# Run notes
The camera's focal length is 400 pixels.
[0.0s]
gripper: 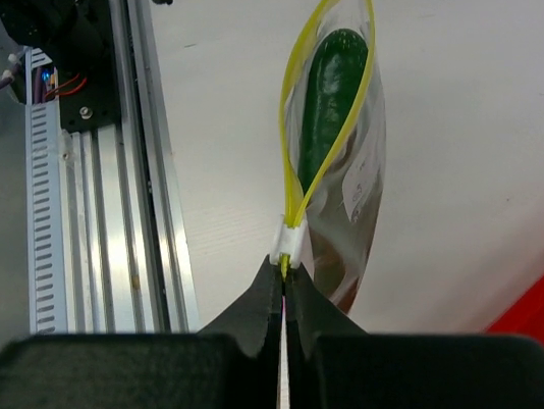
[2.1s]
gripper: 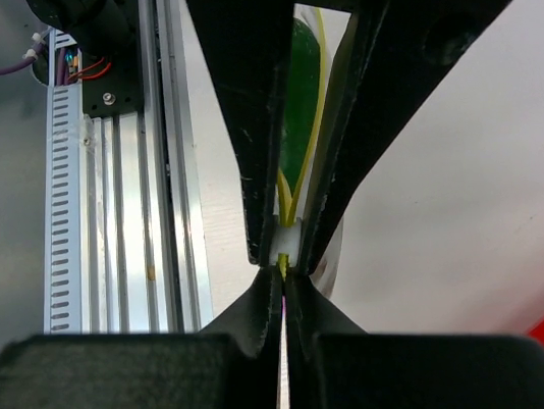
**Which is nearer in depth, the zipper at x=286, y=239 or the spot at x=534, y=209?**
The zipper at x=286, y=239

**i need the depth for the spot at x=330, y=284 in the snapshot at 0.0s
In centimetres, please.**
16.7 centimeters

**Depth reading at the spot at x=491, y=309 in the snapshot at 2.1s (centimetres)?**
34.5 centimeters

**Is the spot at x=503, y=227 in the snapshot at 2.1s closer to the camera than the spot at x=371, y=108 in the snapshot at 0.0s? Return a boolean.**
False

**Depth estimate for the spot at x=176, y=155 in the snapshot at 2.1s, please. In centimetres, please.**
43.9 centimeters

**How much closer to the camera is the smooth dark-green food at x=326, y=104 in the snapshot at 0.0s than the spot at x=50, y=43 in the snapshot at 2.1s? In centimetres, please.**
37.1 centimeters

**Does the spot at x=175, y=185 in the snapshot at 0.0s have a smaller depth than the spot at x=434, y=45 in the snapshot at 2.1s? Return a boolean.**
False

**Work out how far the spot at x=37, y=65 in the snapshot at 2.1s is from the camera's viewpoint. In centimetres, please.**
50.4 centimeters

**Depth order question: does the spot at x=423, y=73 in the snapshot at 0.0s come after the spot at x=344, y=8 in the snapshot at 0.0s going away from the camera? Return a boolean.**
True

